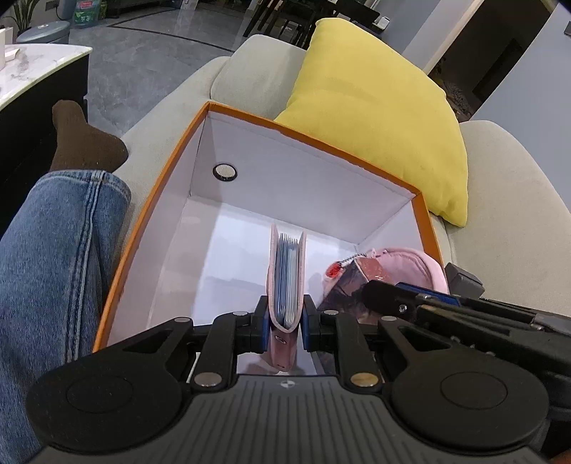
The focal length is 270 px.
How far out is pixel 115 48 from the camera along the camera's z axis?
116.6 centimetres

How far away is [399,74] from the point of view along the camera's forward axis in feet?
1.45

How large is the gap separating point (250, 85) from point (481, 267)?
0.57m

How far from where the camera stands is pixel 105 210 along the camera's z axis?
197 mm

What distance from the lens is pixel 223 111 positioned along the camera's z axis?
0.600 ft

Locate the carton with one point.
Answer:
(348, 282)

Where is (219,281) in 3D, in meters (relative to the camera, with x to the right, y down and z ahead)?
(-0.061, 0.039, 0.231)

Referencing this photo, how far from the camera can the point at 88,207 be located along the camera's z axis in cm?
18.8

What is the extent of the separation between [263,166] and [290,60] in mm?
432

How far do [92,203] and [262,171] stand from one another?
0.531ft

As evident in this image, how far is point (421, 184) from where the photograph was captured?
0.44 m

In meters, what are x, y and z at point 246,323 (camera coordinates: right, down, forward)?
(-0.017, 0.034, 0.103)

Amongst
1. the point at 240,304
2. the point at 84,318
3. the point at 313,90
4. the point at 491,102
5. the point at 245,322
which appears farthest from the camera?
the point at 491,102

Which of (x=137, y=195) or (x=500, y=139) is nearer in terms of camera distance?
(x=137, y=195)

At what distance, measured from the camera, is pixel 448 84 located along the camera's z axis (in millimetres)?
2170

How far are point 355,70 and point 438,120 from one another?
0.21 m

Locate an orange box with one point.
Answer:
(306, 140)

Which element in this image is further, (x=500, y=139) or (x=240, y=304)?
(x=500, y=139)

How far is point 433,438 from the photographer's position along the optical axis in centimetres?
3.6

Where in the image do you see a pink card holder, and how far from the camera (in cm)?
(286, 271), 14.1 cm
